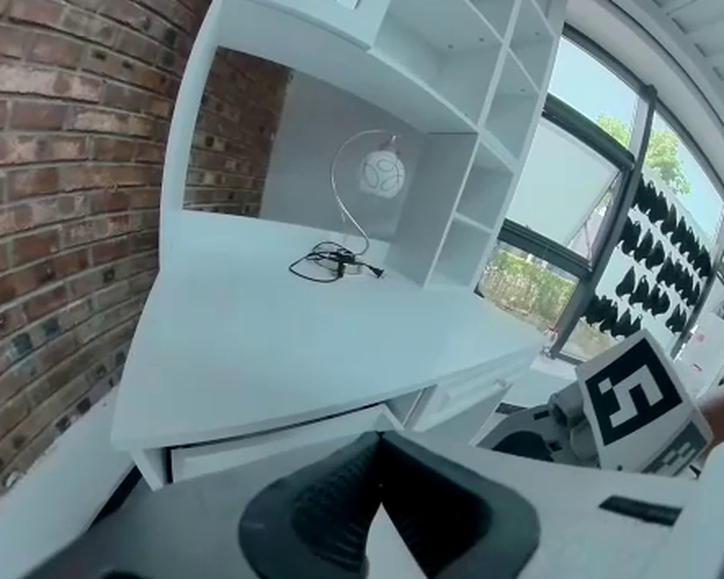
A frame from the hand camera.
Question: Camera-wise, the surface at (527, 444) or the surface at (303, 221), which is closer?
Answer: The surface at (527, 444) and the surface at (303, 221) differ in depth, and the closer of them is the surface at (527, 444).

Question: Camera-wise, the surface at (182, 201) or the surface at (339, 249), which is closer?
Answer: The surface at (182, 201) and the surface at (339, 249) differ in depth, and the closer of them is the surface at (182, 201).

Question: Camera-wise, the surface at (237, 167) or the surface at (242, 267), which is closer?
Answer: The surface at (237, 167) and the surface at (242, 267) differ in depth, and the closer of them is the surface at (242, 267).

